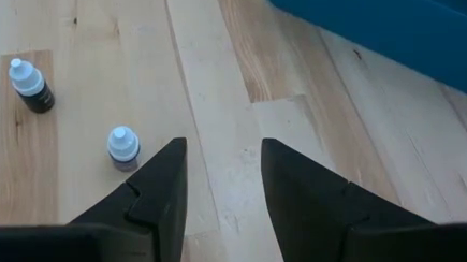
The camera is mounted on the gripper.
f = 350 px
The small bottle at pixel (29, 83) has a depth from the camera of 214 mm.
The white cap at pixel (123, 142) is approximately 18 mm in width.
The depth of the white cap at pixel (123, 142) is 192 mm.
